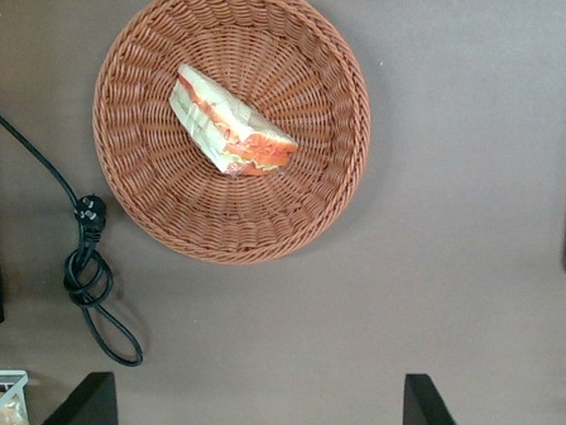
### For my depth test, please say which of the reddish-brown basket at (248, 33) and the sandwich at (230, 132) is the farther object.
Depth comparison of the reddish-brown basket at (248, 33) and the sandwich at (230, 132): the farther is the reddish-brown basket.

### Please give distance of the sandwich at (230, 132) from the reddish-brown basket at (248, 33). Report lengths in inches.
The vector from the sandwich at (230, 132) to the reddish-brown basket at (248, 33) has a length of 5.7 in.

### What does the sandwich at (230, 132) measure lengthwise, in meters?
The span of the sandwich at (230, 132) along its longest direction is 0.142 m.

